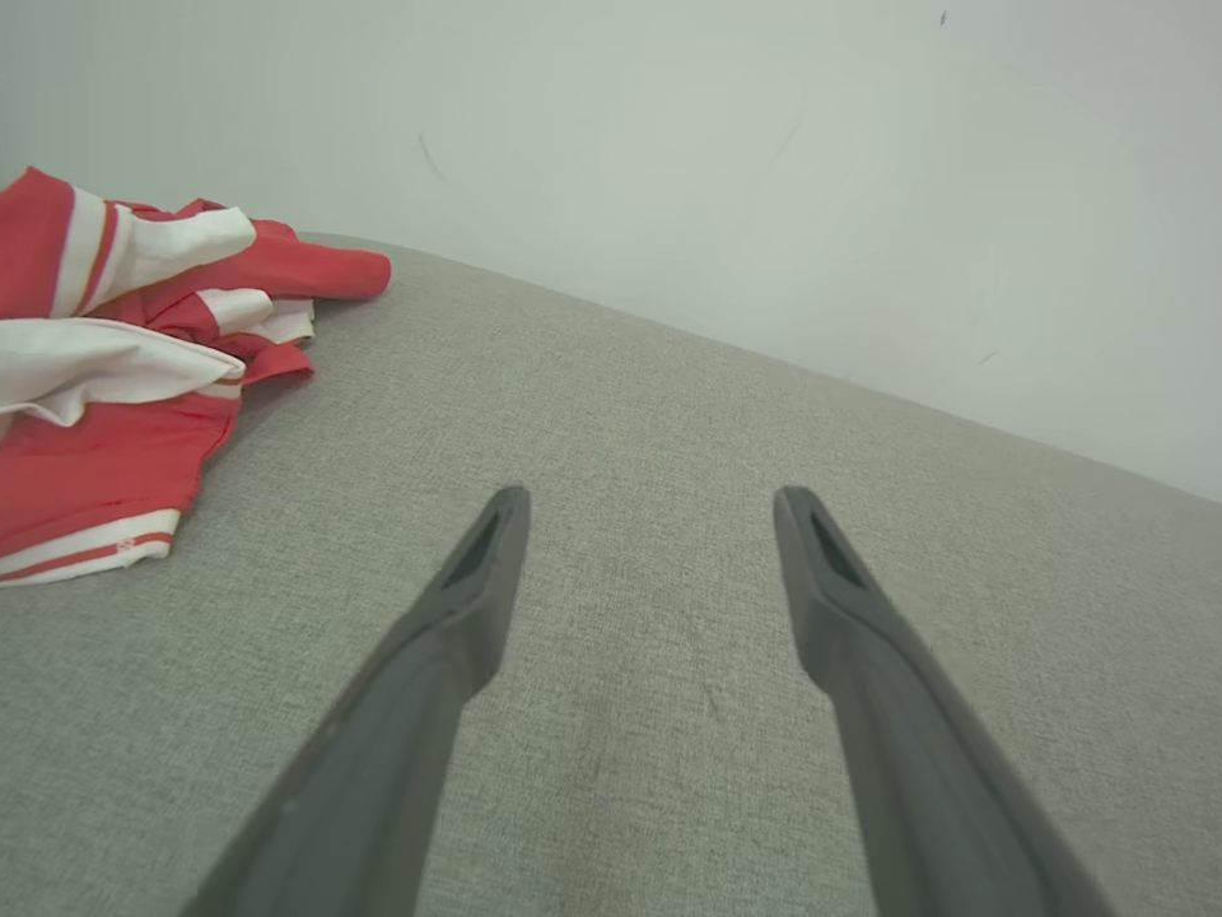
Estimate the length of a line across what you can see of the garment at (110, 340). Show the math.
Physical size ≈ 12.2 cm
Edges: (110, 201), (110, 567)
Size in pixels = 567 − 201 = 366 px
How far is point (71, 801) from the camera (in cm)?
15.5
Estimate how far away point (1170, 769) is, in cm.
23.5
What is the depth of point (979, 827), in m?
0.057
